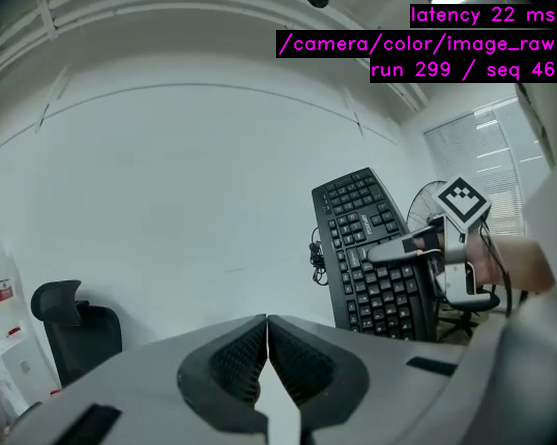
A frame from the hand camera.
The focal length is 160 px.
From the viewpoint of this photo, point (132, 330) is 16.3 inches away.
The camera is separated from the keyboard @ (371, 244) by 9.6 inches.
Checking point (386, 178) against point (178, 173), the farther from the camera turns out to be point (386, 178).
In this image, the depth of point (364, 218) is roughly 10.5 inches.
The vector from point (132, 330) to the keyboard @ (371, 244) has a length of 35.9 inches.
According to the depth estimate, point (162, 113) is 22.6 inches from the camera.
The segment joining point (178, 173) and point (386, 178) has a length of 62.8 inches.
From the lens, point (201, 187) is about 24.9 inches away.
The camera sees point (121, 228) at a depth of 18.4 inches.
